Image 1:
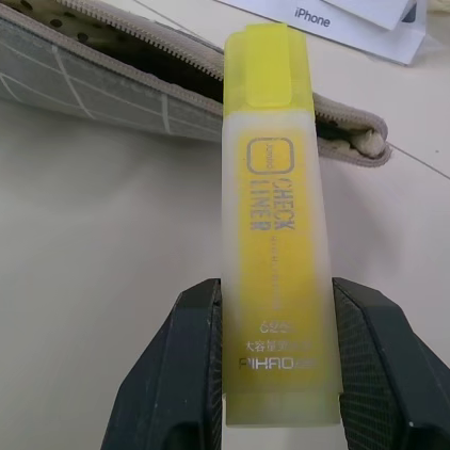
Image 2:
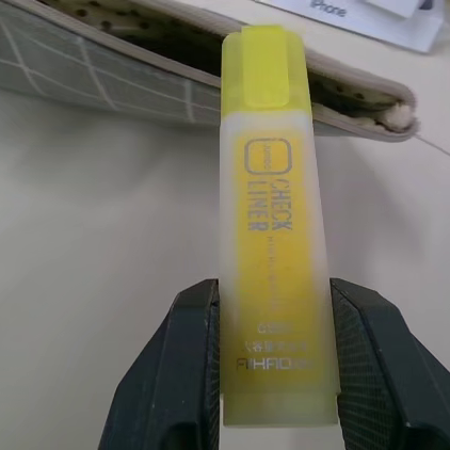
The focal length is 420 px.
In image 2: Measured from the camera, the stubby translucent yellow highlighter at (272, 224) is 4 inches away.
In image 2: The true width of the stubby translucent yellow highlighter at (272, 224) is 1 inch.
